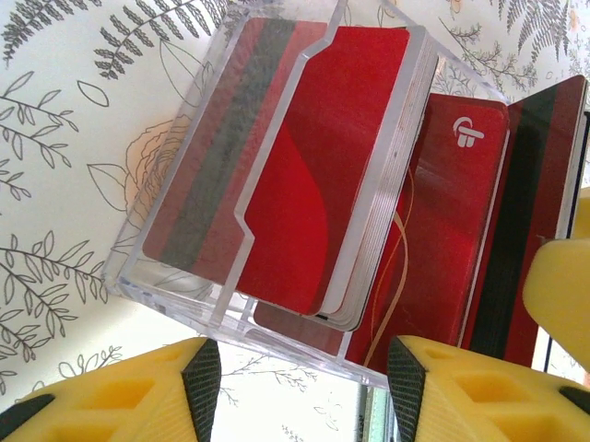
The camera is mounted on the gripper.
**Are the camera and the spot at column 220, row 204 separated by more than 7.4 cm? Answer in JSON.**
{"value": true}

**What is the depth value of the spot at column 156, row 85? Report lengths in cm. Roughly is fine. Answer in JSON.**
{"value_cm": 11}

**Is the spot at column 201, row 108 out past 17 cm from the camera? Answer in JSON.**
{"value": false}

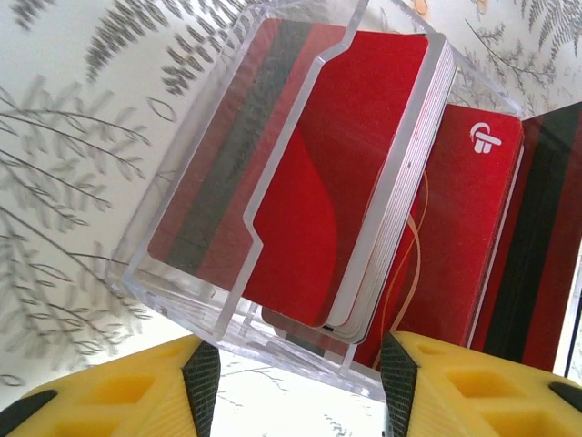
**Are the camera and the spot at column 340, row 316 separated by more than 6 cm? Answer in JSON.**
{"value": true}

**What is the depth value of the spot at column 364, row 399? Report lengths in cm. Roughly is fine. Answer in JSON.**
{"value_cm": 16}

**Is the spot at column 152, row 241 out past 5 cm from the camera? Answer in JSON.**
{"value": true}

